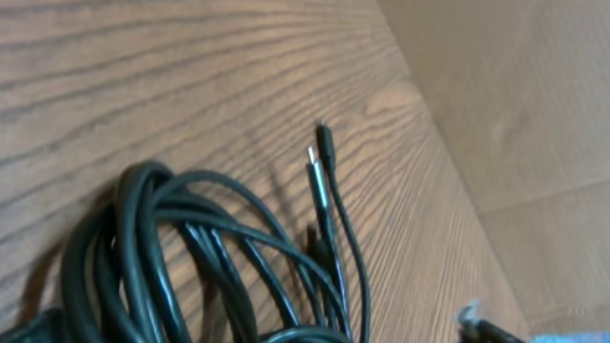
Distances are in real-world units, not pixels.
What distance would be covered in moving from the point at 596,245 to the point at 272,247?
0.57m

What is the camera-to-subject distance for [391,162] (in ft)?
1.21

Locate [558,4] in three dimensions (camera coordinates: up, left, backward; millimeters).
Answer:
(195, -295, -505)

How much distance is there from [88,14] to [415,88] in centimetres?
48.2

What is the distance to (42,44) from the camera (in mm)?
123

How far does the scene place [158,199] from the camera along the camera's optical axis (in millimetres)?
118

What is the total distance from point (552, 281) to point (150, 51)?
64.2 centimetres

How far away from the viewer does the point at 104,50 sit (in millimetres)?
143

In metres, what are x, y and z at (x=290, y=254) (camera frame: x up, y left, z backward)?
(-0.036, 0.007, -0.172)

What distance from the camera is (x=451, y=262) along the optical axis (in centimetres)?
40.9

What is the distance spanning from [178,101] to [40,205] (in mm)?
75

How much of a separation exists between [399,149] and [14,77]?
0.34 meters

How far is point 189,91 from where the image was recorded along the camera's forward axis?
0.17 m

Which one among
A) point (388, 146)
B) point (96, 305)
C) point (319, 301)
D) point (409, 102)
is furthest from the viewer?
point (409, 102)

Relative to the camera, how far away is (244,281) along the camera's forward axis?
159 millimetres

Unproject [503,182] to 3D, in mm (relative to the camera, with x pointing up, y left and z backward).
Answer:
(-16, -276, -586)

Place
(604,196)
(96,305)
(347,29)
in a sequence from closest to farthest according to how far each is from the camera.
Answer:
(96,305) < (347,29) < (604,196)

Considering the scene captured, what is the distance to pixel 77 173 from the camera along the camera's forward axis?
0.383ft

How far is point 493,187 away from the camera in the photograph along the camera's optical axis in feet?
1.95

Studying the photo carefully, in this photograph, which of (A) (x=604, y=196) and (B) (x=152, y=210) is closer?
(B) (x=152, y=210)

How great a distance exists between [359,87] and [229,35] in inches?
6.87

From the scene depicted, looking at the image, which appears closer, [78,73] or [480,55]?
[78,73]

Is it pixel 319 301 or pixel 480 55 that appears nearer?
pixel 319 301
